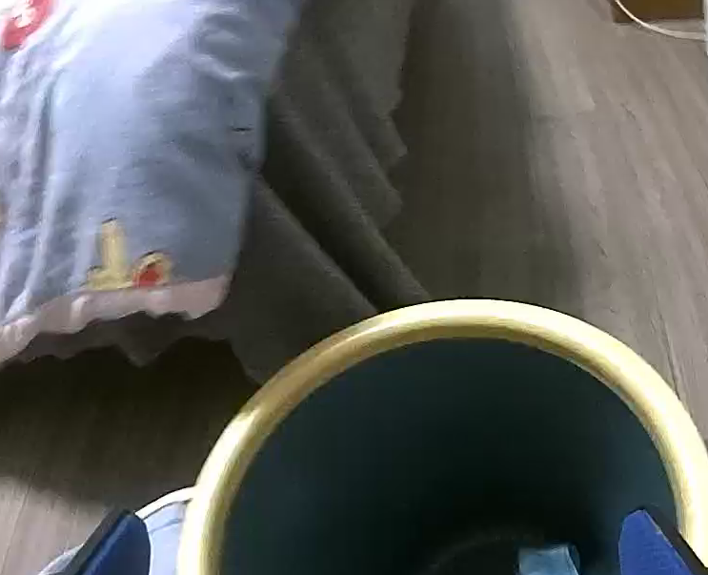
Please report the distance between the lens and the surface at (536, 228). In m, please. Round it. Around 0.73 meters.
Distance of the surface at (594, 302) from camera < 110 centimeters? Yes.
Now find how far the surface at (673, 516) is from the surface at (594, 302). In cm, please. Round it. About 43 centimeters.
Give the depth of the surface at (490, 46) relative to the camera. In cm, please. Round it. Somewhere near 116 centimeters.
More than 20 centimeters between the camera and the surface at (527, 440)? Yes.
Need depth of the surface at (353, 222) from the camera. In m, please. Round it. Maybe 0.47 meters.
